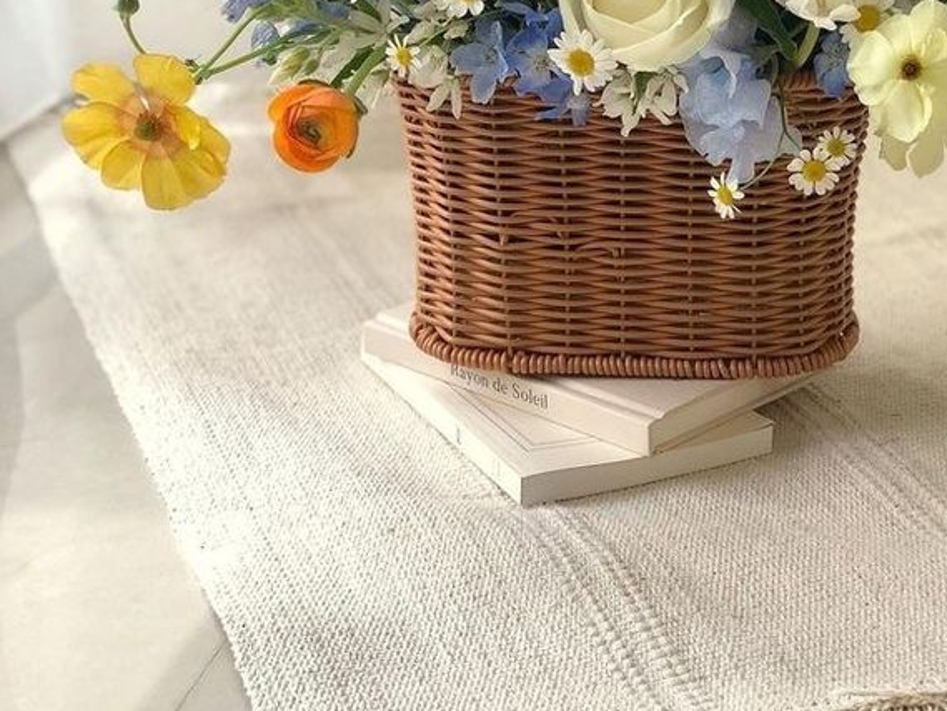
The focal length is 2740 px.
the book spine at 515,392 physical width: 1.2 cm
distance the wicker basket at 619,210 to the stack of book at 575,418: 9.5 cm
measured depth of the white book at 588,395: 117.8 cm
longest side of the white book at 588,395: 19.4 cm
